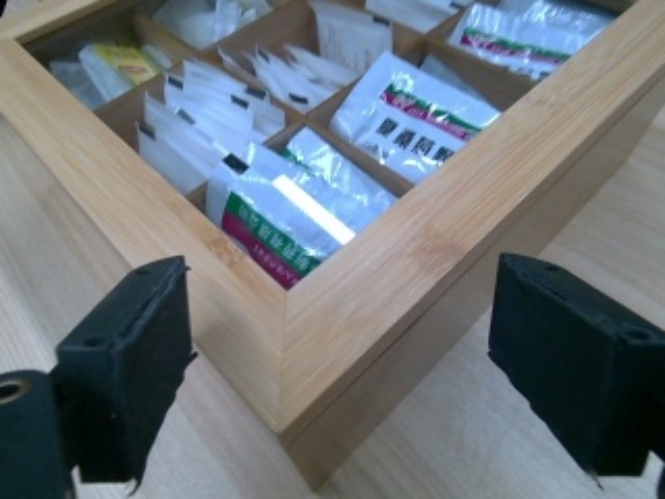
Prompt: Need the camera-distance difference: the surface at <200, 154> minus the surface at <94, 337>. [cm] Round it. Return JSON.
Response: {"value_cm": 10}

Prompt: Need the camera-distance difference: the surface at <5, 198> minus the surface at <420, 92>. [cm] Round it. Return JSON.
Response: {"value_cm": 9}

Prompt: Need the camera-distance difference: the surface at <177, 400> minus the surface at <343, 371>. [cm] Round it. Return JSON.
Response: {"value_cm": 8}

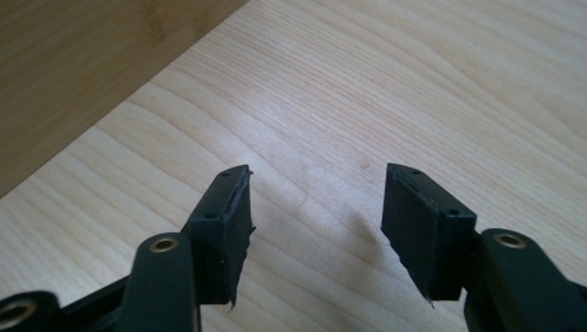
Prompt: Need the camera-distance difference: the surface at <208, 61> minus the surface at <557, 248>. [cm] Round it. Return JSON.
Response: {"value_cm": 4}

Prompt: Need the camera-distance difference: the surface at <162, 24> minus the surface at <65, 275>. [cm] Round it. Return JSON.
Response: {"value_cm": 3}

